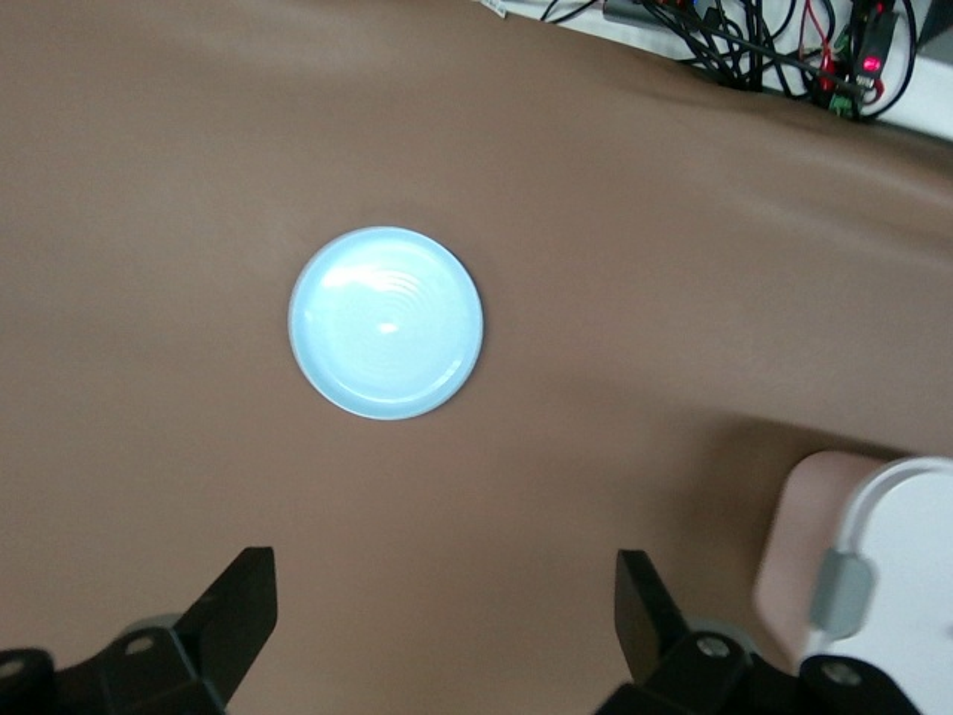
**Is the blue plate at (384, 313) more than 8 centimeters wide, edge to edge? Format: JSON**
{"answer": true}

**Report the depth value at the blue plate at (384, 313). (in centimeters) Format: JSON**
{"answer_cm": 57.4}

